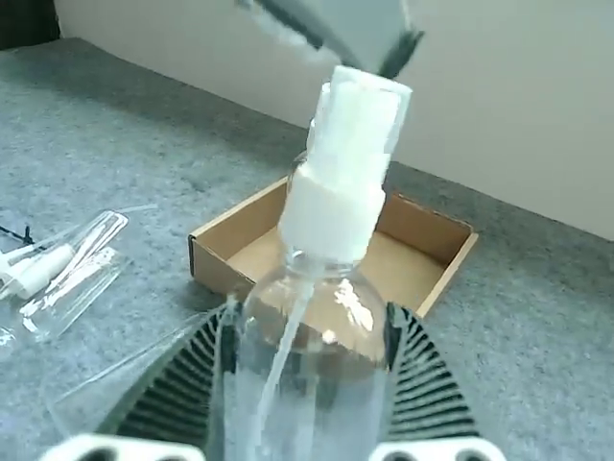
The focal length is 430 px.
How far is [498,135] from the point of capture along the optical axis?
1.398 feet

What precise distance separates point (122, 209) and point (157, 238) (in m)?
0.05

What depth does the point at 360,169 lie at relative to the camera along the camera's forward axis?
0.10m

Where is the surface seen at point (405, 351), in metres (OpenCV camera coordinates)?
(0.020, 0.028, 0.101)

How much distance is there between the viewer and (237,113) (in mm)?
537

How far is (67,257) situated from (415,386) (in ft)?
0.94

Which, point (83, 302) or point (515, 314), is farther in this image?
point (515, 314)

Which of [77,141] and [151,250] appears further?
[77,141]

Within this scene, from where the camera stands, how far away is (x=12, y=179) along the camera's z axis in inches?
14.97

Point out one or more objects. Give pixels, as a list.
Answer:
- clear bottle (307,374)

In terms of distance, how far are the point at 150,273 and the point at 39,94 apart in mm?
345

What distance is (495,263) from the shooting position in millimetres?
372

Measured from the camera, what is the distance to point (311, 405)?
11.3cm

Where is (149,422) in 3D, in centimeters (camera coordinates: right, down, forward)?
(-3.1, 3.5, 8.0)

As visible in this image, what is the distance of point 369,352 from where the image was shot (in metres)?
0.11

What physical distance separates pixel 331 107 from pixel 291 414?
0.08 metres

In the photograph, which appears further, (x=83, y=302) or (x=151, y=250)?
(x=151, y=250)

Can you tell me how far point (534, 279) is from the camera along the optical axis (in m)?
0.36
